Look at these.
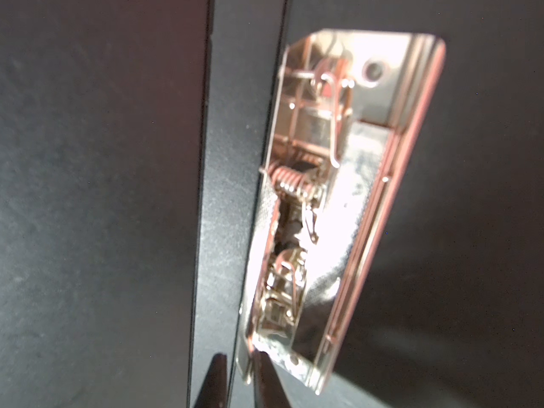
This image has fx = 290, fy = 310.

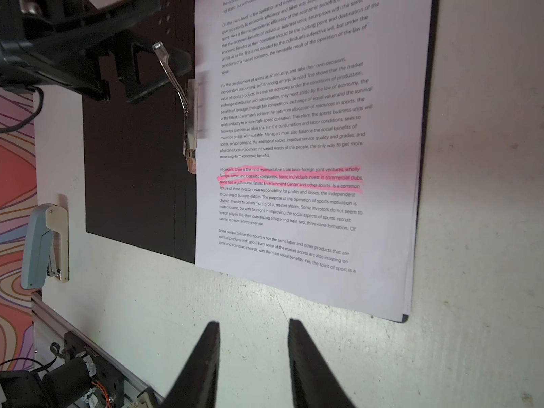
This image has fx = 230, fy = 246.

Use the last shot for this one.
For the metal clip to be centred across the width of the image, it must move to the right.
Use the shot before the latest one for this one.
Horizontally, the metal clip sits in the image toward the right.
